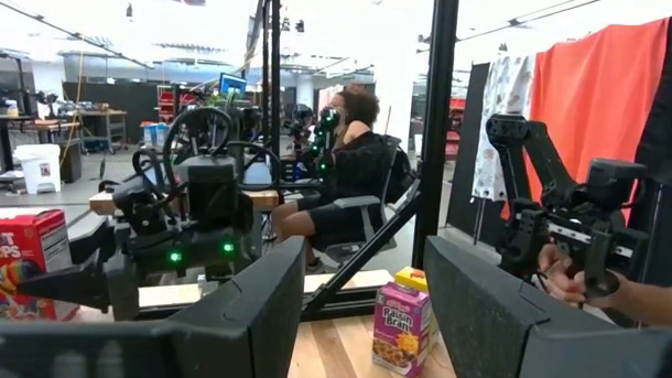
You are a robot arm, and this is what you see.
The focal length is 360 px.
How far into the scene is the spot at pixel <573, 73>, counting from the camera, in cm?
Approx. 258.2 centimeters.
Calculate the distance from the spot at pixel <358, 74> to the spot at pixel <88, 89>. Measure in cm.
Approx. 383.3 centimeters.
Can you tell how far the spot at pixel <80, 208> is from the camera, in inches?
Approx. 161.6 inches.
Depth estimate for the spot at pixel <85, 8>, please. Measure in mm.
Approx. 4695 millimeters.
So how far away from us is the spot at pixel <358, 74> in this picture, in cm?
Approx. 518.0 centimeters.
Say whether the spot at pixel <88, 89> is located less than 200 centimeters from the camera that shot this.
No.
